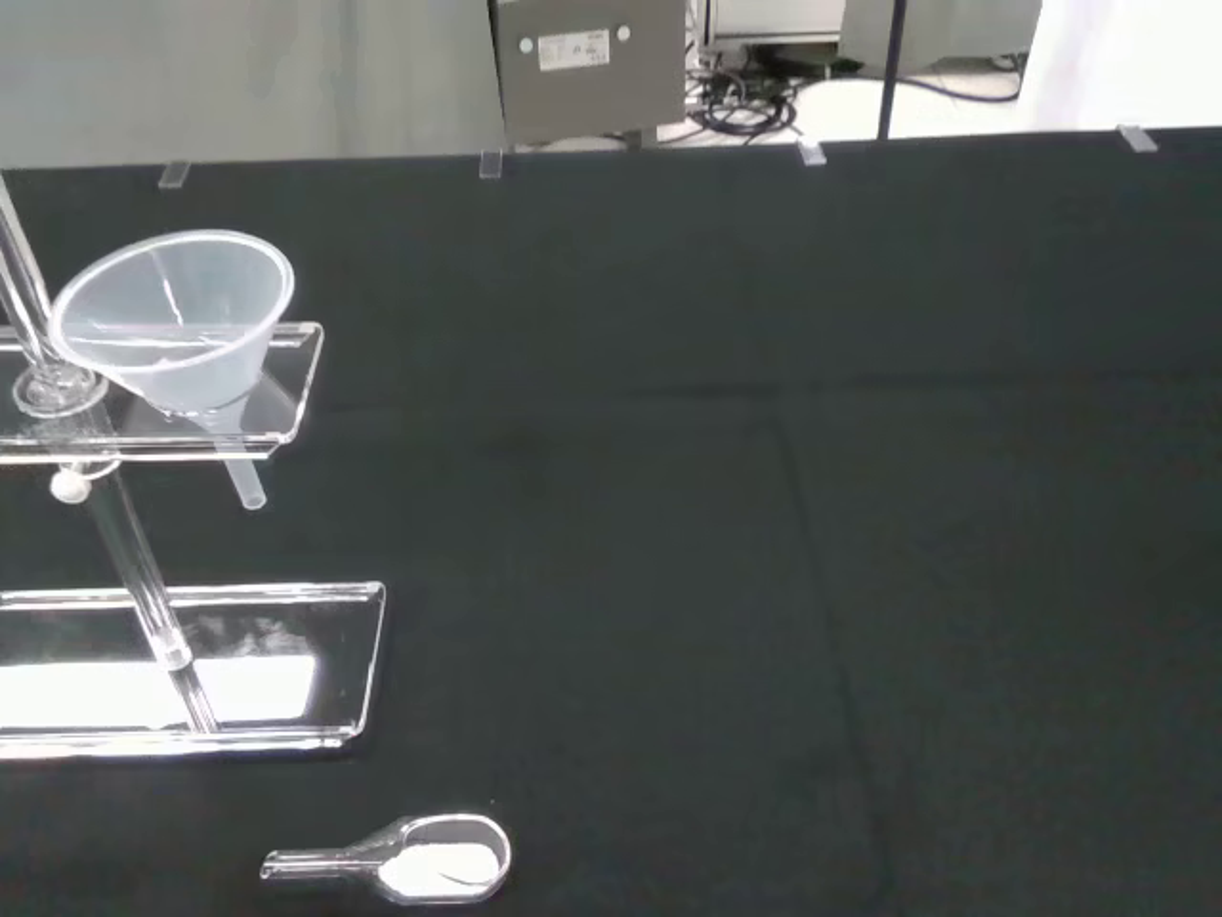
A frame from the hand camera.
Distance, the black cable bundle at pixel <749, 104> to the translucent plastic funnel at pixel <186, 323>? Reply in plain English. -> distance from the black cable bundle at pixel <749, 104> to the translucent plastic funnel at pixel <186, 323> is roughly 74.6in
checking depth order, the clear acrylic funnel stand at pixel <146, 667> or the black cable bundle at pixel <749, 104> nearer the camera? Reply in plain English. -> The clear acrylic funnel stand at pixel <146, 667> and the black cable bundle at pixel <749, 104> differ in depth, and the closer of them is the clear acrylic funnel stand.
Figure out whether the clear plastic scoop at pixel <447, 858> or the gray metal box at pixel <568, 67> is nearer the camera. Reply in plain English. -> The nearer to the camera, of the gray metal box at pixel <568, 67> and the clear plastic scoop at pixel <447, 858>, is the clear plastic scoop.
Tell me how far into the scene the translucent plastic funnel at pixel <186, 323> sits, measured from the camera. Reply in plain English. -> The distance from the camera to the translucent plastic funnel at pixel <186, 323> comes out to 18.6in.
